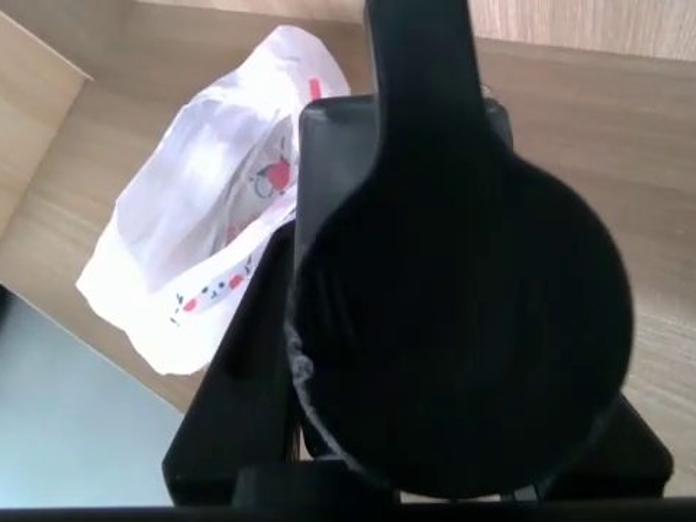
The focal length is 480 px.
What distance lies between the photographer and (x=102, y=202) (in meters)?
0.62

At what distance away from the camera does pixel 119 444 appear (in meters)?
1.38

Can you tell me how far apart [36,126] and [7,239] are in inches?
6.63

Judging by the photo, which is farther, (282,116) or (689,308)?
(282,116)

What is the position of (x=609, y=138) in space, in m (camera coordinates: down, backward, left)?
(-0.106, -0.413, -0.227)

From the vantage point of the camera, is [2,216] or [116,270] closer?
[116,270]

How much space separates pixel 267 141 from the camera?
20.98 inches

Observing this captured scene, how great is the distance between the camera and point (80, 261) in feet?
1.96

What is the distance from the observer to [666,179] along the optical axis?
1.271 ft

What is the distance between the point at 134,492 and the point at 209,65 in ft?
3.96

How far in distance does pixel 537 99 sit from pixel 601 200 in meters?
0.12

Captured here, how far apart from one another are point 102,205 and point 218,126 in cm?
21.3

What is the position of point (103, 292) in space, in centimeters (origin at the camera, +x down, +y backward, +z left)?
(3.1, -46.2, 24.1)

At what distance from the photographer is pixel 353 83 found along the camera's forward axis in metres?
0.54

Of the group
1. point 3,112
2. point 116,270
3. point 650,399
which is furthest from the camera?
point 3,112

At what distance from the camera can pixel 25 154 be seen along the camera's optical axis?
2.190 feet

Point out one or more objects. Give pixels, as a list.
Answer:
- dark box [338, 142]

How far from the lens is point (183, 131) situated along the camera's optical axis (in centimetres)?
53.6
